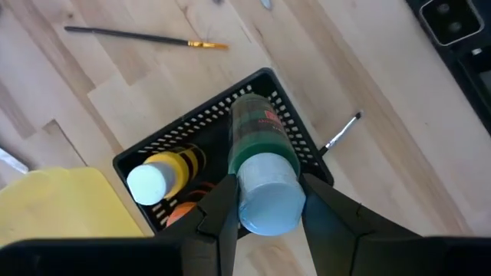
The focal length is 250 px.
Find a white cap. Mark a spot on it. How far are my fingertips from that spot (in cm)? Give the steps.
Where the fingertips would meet: pixel (270, 183), depth ≈ 11.0 cm
White cap: pixel (150, 180), depth ≈ 15.8 cm
Forward = object depth − fingertip depth = 15.8 − 11.0 = 4.8 cm
Right of the fingertips ≈ -7.2 cm
Down from the fingertips ≈ 0.7 cm
Distance = √(forward² + right² + down²) = √(4.8² + (-7.2)² + 0.7²) = 8.7 cm
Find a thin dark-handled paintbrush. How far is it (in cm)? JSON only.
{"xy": [149, 37], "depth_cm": 24.9}
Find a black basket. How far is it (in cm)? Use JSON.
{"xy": [200, 129], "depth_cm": 25.2}
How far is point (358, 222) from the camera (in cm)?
6.5
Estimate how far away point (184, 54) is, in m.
0.251
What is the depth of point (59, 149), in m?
0.264
